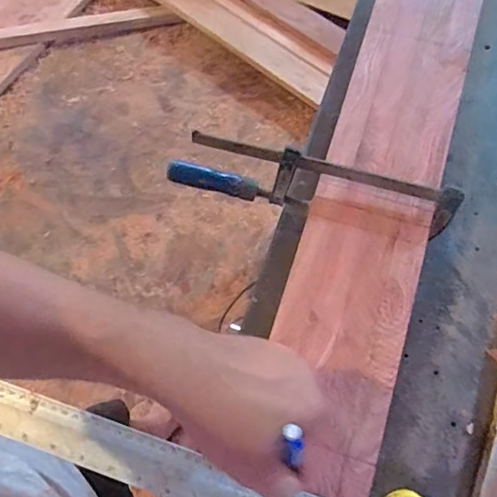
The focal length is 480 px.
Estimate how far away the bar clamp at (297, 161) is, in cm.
47.0
